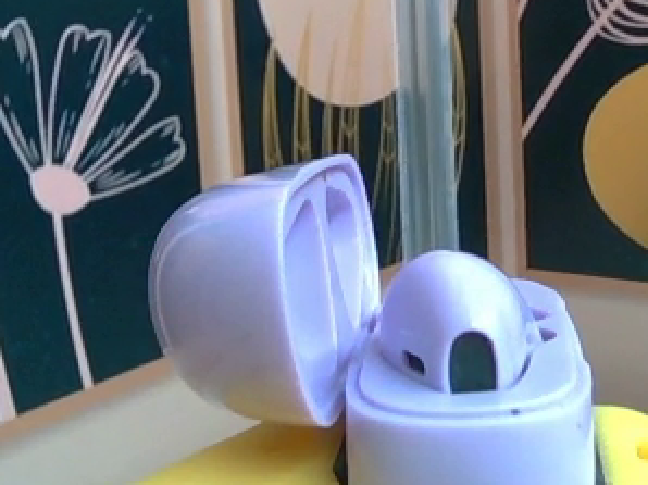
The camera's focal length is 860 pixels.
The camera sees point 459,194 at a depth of 864 millimeters.
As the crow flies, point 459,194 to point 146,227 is 347 millimeters.
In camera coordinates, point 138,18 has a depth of 609 millimeters.
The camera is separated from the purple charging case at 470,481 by 62 millimeters.
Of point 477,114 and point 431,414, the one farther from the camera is point 477,114.
